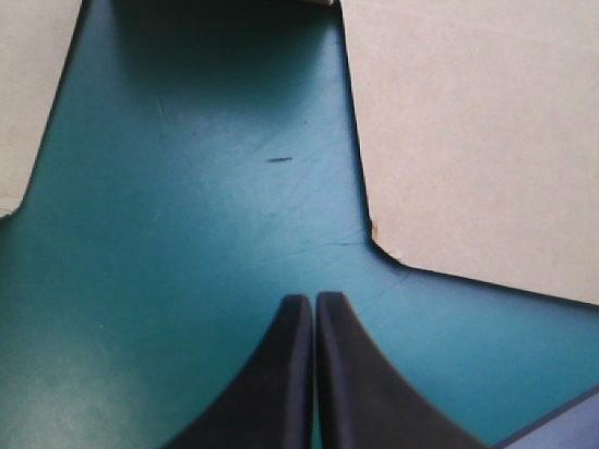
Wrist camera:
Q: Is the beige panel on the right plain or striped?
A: Plain
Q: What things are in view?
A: Flat beige panels with rounded corners, a teal surface, dark gripper fingers and a bluish-grey edge in the bottom right corner.
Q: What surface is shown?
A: It is a smooth, dark teal surface with some scuffs.
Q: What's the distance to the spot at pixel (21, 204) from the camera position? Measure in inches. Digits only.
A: 8.1
